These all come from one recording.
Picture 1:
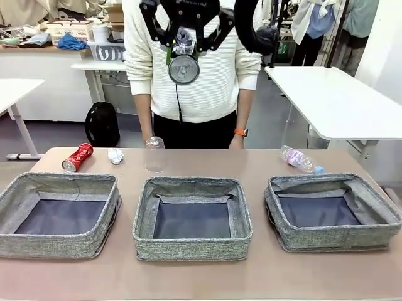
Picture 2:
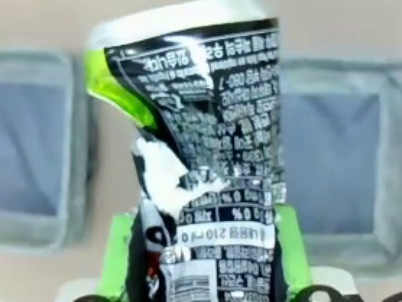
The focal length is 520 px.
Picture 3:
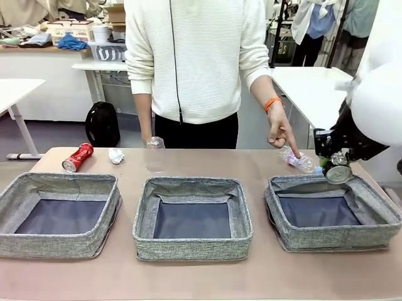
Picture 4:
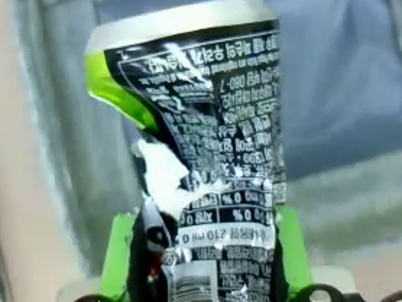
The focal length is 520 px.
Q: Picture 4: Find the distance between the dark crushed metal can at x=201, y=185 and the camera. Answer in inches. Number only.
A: 4.8
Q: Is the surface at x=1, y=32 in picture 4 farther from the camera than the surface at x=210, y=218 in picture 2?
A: Yes
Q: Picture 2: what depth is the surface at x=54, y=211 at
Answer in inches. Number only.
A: 24.6
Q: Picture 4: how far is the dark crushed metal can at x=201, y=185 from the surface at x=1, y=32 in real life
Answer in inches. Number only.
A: 11.8
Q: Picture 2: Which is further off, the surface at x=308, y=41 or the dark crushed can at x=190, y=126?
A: surface at x=308, y=41
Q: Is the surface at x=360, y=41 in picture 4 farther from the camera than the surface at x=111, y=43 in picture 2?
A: Yes
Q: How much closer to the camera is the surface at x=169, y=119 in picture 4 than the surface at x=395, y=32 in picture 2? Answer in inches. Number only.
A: 17.4
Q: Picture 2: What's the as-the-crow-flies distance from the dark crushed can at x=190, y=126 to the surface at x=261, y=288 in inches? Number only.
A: 1.7
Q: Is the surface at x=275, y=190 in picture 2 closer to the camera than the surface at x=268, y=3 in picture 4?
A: Yes
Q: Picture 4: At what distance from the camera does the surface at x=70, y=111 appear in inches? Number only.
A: 14.0
